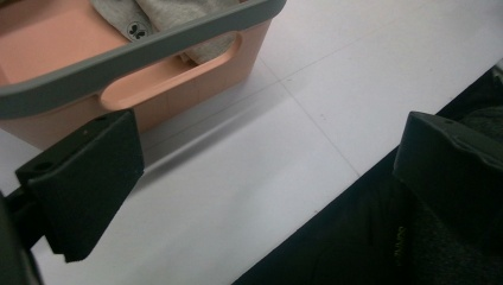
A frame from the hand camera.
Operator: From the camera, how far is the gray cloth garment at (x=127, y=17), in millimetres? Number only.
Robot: 207
